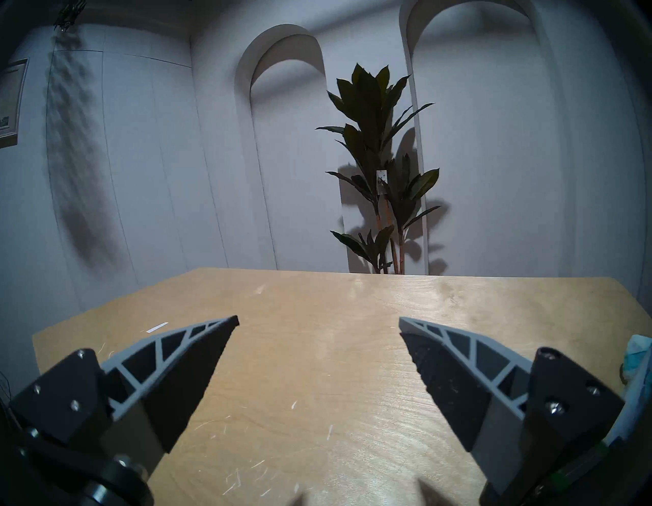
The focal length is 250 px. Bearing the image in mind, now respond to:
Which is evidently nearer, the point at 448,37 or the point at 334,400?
the point at 334,400

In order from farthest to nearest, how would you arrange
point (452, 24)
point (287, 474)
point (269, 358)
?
point (452, 24)
point (269, 358)
point (287, 474)

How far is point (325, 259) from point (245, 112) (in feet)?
4.49

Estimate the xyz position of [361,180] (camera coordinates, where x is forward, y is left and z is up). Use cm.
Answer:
(140.7, -23.1, 40.5)

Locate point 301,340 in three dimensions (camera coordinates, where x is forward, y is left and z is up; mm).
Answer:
(367, 30, -134)

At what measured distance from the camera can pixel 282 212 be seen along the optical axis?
2095mm

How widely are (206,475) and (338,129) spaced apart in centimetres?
137.5

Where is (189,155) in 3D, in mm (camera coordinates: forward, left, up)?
(1929, 1079, 787)

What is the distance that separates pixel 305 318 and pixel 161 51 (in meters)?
2.40

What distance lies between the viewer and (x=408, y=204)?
1308mm

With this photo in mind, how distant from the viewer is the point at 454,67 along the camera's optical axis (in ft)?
4.10

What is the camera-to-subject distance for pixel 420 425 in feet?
0.66

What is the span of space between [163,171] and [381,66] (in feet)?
5.41

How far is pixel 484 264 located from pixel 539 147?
2.448 ft

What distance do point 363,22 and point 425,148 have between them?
840mm

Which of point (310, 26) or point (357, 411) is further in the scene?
point (310, 26)

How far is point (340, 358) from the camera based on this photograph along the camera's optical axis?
31.3cm

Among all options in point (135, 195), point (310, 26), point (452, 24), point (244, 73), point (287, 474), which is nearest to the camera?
point (287, 474)

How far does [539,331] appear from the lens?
280 mm

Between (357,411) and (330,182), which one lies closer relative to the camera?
(357,411)

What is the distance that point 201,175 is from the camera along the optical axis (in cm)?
203.9

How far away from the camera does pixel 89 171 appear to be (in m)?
1.27

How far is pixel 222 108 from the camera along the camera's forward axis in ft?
6.11
